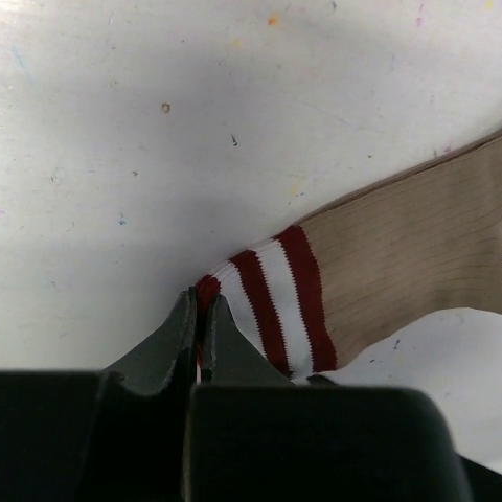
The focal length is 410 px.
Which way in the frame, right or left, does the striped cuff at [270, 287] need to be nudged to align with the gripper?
Left
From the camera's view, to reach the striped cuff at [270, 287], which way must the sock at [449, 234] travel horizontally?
Left
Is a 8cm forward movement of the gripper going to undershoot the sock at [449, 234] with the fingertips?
No
